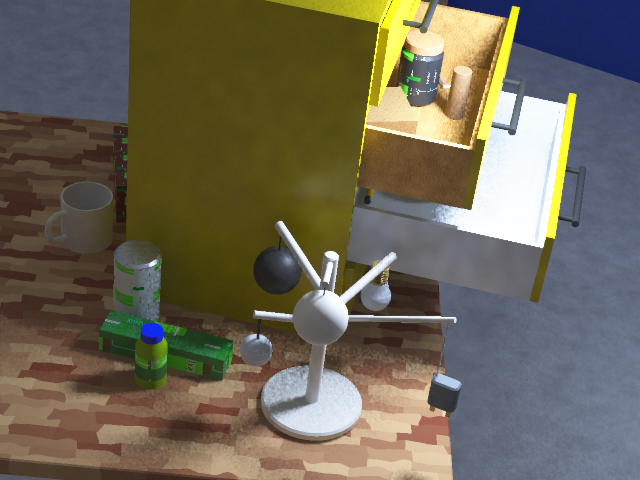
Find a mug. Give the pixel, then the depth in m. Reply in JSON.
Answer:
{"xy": [84, 218], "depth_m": 1.970}

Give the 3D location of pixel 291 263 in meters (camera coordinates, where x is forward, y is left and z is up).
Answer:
(1.760, 0.039, -0.032)

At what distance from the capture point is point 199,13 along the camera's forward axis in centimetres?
164.7

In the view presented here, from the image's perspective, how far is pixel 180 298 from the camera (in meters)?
1.923

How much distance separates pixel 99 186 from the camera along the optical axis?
2024 millimetres

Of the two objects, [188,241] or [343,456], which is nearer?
[343,456]

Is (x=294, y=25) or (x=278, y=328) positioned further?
(x=278, y=328)

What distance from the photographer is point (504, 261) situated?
5.825 ft

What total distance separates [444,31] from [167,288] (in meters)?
0.591

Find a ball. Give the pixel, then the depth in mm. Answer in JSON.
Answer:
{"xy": [277, 270], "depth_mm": 1752}

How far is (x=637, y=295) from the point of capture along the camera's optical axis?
3629 mm

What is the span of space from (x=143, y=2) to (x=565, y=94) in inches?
120.66

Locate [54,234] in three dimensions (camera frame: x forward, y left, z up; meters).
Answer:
(2.041, 0.416, 0.009)

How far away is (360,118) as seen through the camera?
1679 millimetres

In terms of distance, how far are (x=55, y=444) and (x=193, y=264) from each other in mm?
342

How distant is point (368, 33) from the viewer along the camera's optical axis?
160.8 cm

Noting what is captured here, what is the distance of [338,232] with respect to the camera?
5.871ft

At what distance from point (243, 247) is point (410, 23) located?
390 millimetres

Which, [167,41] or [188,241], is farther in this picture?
[188,241]
